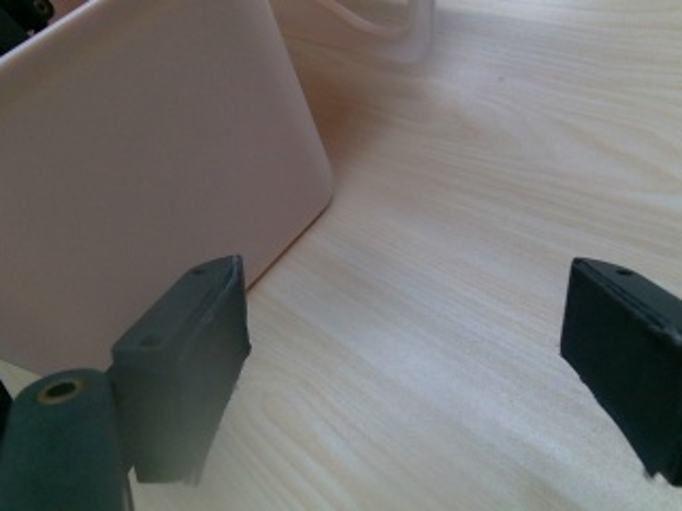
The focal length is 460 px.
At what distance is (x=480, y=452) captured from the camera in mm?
156

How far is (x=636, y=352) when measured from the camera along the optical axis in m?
0.07

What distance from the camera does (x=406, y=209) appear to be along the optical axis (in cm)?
22.6

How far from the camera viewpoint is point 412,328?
0.19m

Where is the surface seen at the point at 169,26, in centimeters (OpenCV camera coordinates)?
(-5.3, -7.1, 14.6)

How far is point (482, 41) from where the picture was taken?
28.3 centimetres

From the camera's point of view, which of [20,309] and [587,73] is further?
[587,73]

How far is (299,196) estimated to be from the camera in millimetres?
222

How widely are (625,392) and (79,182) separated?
15.5 centimetres

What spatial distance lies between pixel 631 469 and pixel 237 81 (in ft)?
0.61

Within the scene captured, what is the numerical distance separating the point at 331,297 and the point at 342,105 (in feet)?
0.45

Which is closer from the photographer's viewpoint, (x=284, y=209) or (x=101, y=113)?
(x=101, y=113)

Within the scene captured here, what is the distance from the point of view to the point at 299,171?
214mm

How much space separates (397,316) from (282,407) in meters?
0.06

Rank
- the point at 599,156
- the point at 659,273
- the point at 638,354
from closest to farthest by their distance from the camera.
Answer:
the point at 638,354, the point at 659,273, the point at 599,156

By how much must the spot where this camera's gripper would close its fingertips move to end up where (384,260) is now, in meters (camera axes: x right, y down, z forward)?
(0.006, -0.006, 0.101)

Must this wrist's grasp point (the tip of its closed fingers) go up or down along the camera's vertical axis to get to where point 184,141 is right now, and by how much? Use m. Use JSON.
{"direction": "up", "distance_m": 0.049}

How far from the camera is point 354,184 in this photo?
246mm

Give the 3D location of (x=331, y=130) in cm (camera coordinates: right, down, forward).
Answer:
(-0.5, -7.4, 27.6)

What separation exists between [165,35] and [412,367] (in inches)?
5.67

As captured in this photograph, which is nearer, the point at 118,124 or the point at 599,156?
the point at 118,124

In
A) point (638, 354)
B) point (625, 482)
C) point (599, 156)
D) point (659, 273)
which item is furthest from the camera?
point (599, 156)

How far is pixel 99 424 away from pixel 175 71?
0.420 ft

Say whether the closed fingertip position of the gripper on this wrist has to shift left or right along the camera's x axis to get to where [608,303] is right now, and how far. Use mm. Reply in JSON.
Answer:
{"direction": "right", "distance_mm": 35}

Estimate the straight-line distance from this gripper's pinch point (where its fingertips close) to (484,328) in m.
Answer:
0.08

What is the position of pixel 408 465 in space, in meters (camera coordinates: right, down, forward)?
(0.024, 0.074, 0.160)

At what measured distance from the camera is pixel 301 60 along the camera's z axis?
0.33 meters
